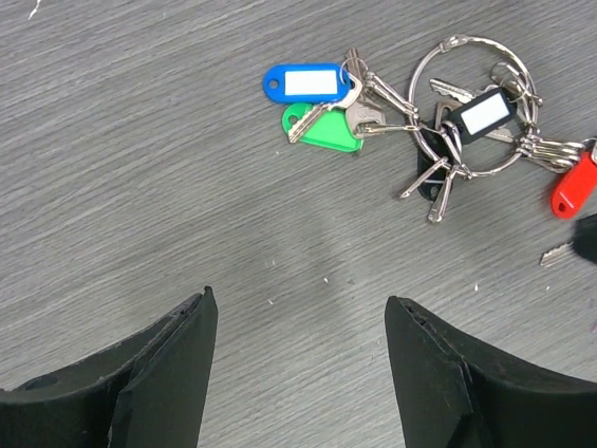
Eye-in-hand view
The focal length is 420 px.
Question: Looking from the gripper camera, is the red-headed key at [578, 184] or the blue tag at [313, 84] the one farther from the fingertips?
[A] the red-headed key
[B] the blue tag
Answer: [A]

Question: If someone slid the red-headed key at [578, 184] over to the bare silver key at [561, 253], would it travel up or down in the frame?
[A] up
[B] down
Answer: [B]

Question: is the bare silver key at [561, 253] on the left of the claw?
[A] No
[B] Yes
Answer: [A]

Question: Does a 6.4 centimeters forward stroke of the gripper leave the fingertips short of the bare silver key at [561, 253]?
[A] No
[B] Yes
Answer: [B]

